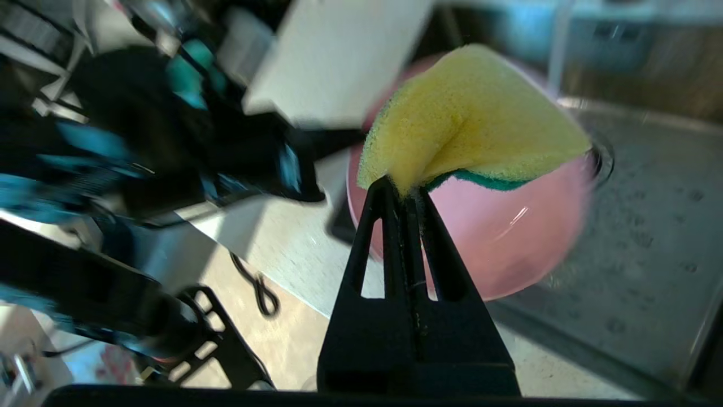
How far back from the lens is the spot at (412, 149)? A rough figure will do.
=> Roughly 11 cm from the viewpoint.
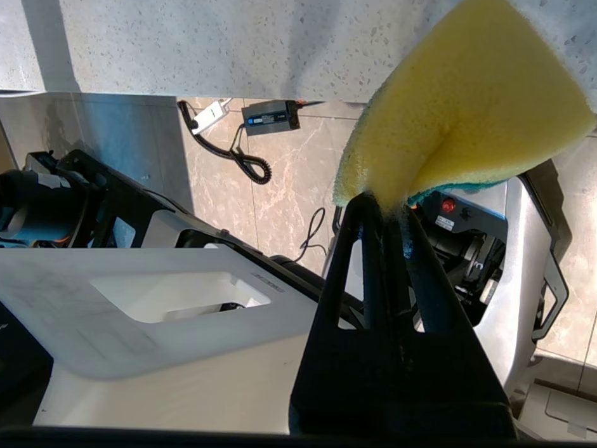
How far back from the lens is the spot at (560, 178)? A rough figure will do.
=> Roughly 97 cm from the viewpoint.
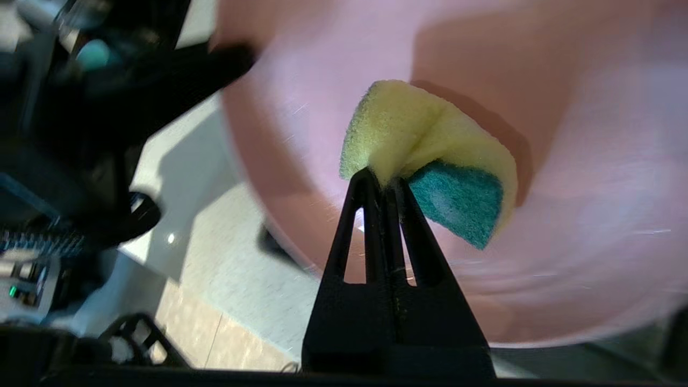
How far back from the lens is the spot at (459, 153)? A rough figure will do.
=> Roughly 12 cm from the viewpoint.
